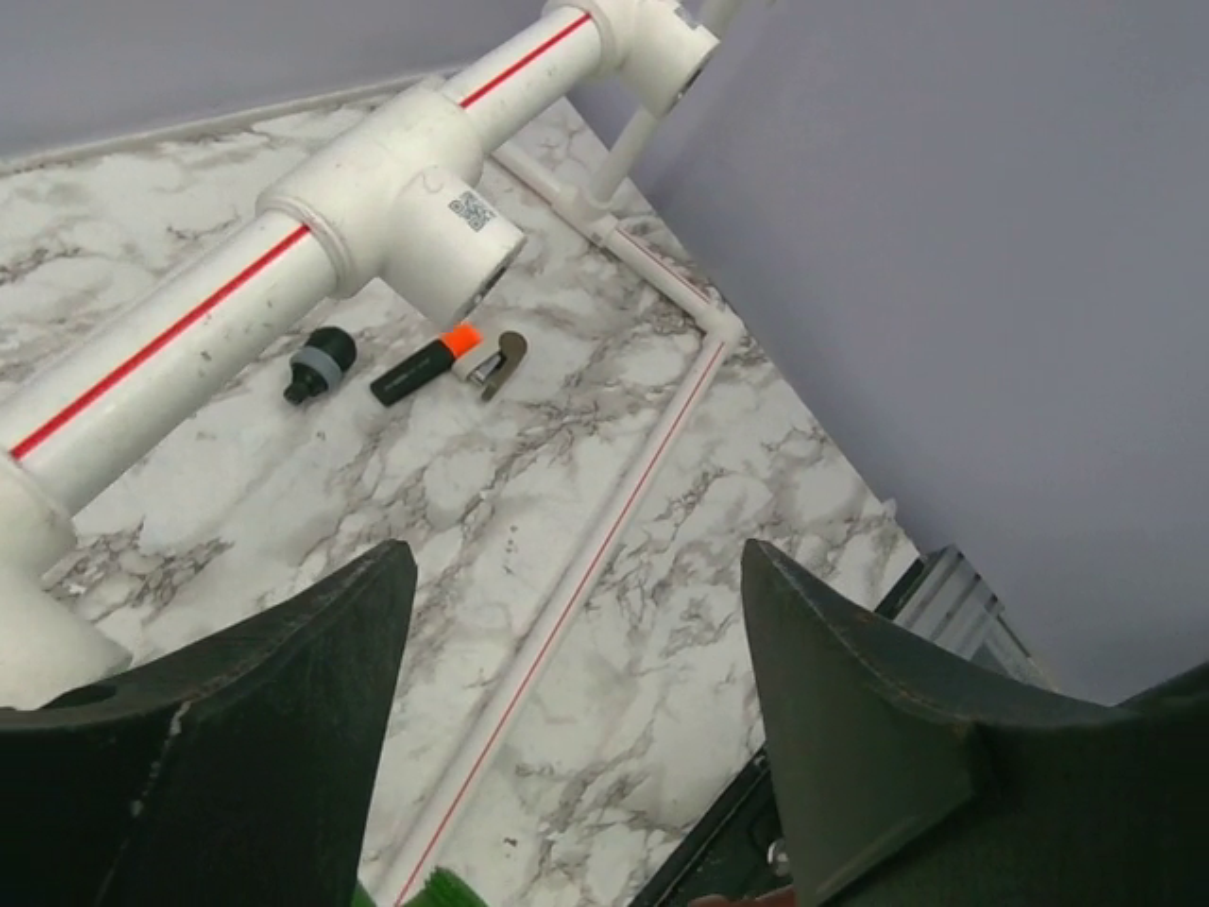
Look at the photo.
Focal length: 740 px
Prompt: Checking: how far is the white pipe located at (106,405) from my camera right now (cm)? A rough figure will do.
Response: About 15 cm from the camera.

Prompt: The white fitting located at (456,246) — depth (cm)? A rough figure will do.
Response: 20 cm from the camera.

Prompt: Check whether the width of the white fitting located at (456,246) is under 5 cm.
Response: Yes

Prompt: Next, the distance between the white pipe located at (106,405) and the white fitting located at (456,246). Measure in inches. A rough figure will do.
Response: It comes to 4 in.

